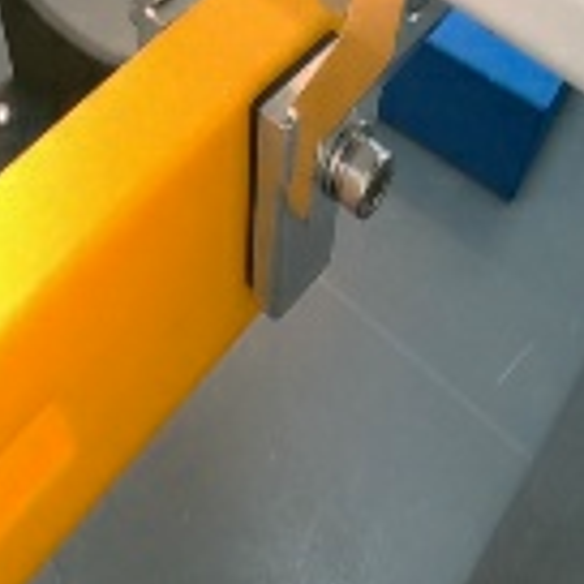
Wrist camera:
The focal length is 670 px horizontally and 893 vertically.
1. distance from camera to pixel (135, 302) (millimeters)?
121 millimeters
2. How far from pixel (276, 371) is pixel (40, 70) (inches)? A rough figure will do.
7 inches
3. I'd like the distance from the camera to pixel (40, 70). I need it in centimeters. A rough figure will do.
37 centimeters
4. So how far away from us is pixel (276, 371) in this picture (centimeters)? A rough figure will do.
32 centimeters
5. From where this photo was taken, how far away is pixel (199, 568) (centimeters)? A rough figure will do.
27 centimeters
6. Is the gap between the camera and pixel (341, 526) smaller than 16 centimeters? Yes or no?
no
